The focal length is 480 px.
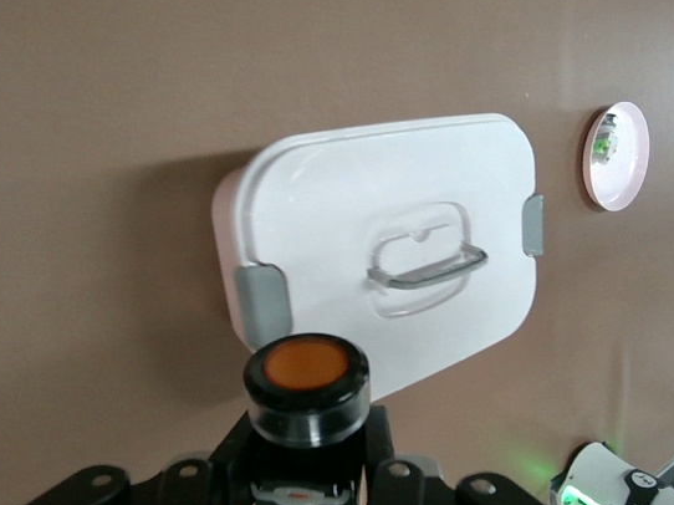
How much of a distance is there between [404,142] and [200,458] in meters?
0.331

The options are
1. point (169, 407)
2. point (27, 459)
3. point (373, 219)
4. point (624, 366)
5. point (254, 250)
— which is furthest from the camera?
point (624, 366)

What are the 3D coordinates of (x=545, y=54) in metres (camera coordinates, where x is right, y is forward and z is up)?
(0.308, 0.712, 0.293)

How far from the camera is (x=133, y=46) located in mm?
427

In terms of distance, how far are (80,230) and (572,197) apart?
73.0 centimetres

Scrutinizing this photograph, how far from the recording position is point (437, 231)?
441mm

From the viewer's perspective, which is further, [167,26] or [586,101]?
[586,101]

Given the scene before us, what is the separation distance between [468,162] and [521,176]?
79mm

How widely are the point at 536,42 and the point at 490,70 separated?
0.347 ft

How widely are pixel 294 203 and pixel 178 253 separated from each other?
171 millimetres

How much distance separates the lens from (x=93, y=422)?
0.452 m

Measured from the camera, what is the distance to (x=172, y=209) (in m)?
0.464

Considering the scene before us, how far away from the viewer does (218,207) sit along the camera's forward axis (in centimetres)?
45.3

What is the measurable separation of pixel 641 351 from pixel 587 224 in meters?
0.387

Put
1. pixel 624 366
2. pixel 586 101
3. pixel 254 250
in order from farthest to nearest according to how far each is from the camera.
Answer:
pixel 624 366 → pixel 586 101 → pixel 254 250

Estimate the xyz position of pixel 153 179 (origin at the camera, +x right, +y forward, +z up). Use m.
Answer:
(-0.171, 0.451, 0.067)

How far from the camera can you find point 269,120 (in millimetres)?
502

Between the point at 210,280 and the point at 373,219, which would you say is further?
the point at 210,280

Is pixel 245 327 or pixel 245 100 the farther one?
pixel 245 100

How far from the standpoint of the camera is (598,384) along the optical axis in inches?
37.08

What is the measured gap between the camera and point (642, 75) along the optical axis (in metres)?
0.859

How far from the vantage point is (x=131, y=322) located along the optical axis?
458 millimetres

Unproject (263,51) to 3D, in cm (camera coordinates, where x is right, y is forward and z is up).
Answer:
(-7.4, 48.8, 20.1)
